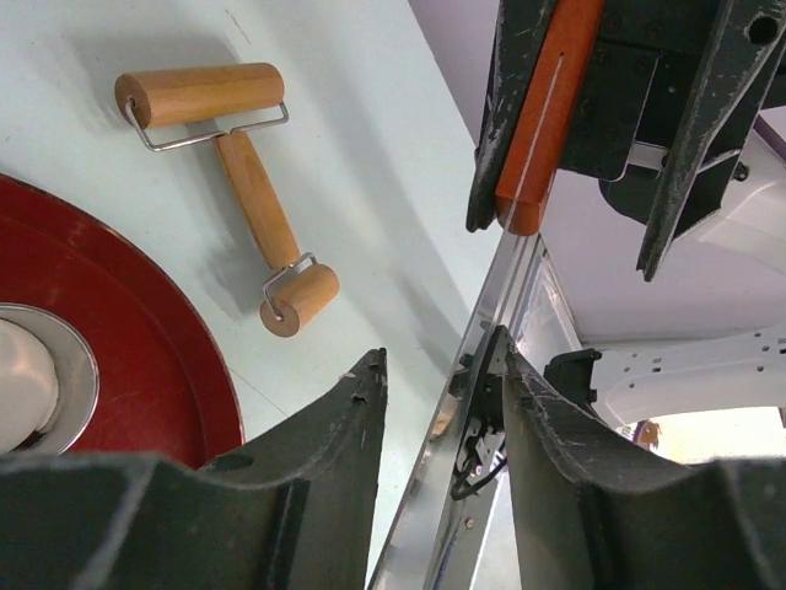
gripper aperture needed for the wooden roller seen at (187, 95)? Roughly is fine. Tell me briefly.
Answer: I'd put it at 1 inch.
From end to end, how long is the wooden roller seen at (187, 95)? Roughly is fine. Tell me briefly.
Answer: Roughly 4 inches.
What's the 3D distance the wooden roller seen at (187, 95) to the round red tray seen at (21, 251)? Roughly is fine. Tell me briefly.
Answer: Best guess: 5 inches.
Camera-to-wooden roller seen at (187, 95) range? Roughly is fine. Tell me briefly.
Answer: 12 inches, roughly.
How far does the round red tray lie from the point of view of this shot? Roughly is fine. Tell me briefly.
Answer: The camera is 10 inches from the round red tray.
